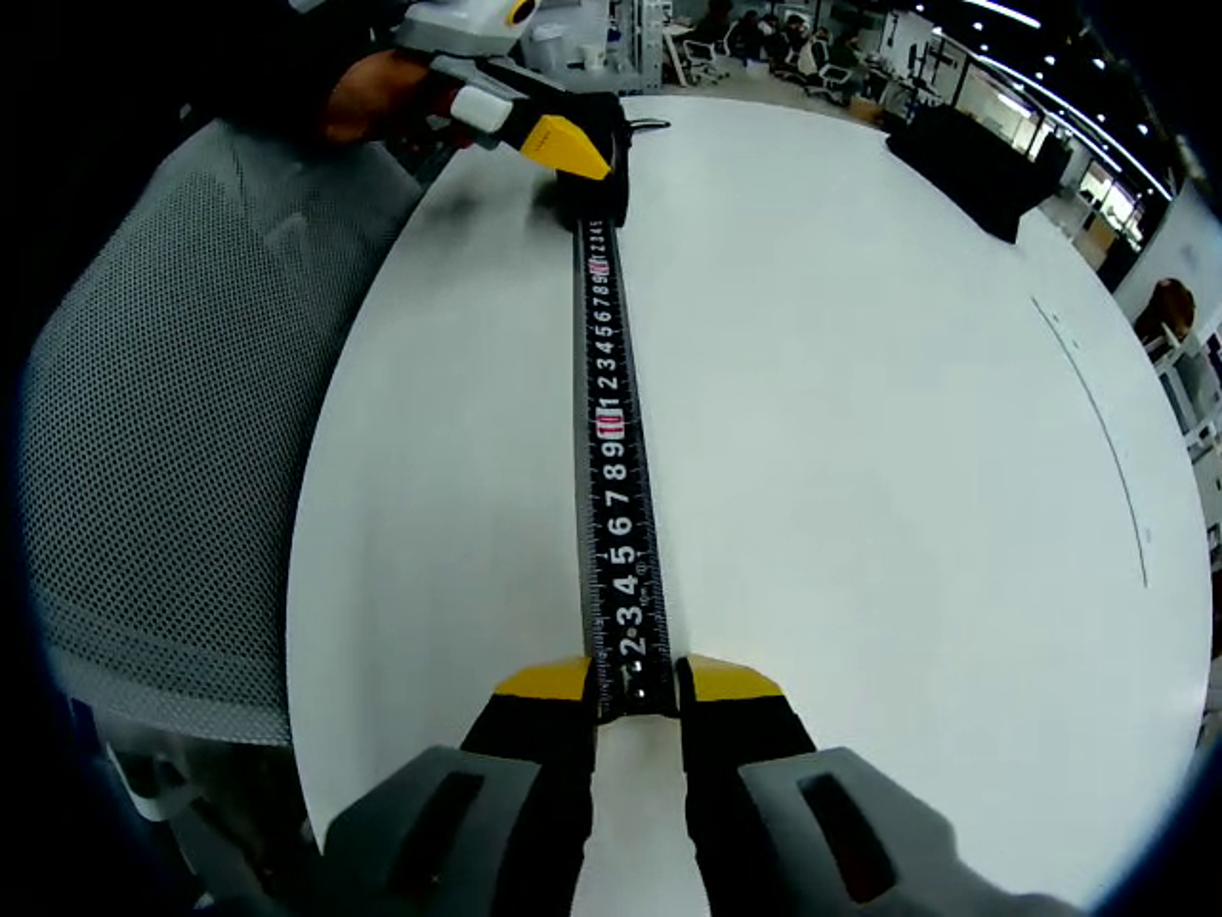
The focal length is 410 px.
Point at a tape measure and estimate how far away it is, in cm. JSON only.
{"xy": [621, 572], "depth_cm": 12.8}
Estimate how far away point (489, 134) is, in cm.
15.8
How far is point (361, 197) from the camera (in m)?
0.218
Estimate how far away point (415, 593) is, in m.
0.138
